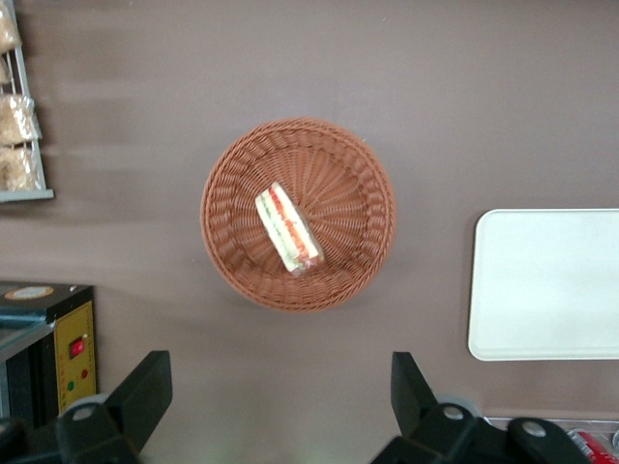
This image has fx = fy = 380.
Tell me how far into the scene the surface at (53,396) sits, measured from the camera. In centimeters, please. 53.8 centimeters, roughly.
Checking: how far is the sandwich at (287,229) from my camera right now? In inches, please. Somewhere near 20.7 inches.
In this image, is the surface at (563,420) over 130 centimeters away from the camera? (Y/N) N
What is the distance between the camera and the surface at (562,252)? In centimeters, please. 63.0 centimeters from the camera.
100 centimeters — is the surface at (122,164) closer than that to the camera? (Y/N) Y
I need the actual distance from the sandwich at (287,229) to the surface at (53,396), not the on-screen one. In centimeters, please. Estimated: 41.6 centimeters.
